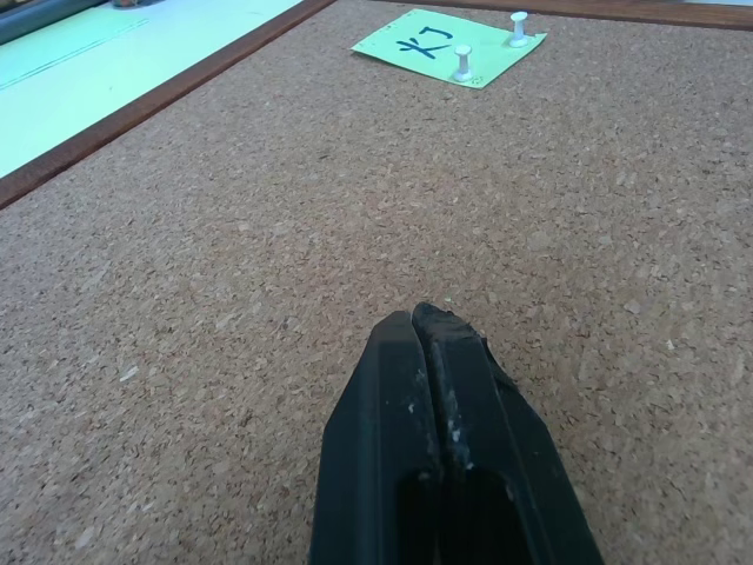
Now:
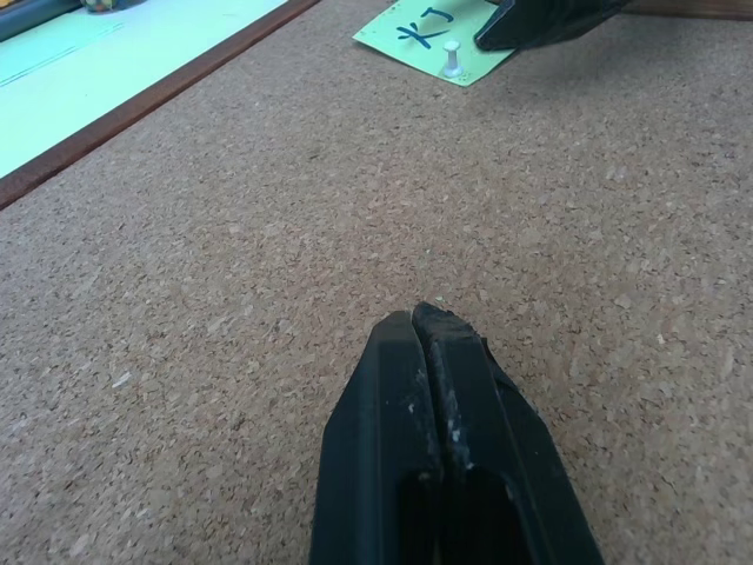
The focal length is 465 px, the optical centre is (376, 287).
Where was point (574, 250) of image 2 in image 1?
[584, 254]
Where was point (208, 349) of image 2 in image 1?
[216, 345]
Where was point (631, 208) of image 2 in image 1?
[641, 214]
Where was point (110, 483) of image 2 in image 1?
[116, 476]
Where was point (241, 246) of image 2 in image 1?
[250, 244]
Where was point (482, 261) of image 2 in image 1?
[492, 264]
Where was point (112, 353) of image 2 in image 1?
[120, 347]
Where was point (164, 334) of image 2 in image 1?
[172, 330]
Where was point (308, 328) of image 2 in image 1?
[317, 327]
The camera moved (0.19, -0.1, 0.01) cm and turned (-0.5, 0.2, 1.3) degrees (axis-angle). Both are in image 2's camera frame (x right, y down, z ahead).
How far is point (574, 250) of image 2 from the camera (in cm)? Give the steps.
In image 1: (584, 254)
Lens distortion: small
Without the rotation = (584, 254) rotated by (0.5, -0.2, -1.3) degrees = (581, 245)
Disparity in x = 581 − 574 = 7 px, too small to triangulate
Depth by eye ≈ 11.7 cm
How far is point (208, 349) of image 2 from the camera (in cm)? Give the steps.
In image 1: (216, 345)
Lens distortion: small
Without the rotation = (216, 345) rotated by (0.5, -0.2, -1.3) degrees = (216, 345)
Disparity in x = 216 − 208 = 8 px, too small to triangulate
Depth by eye ≈ 11.5 cm
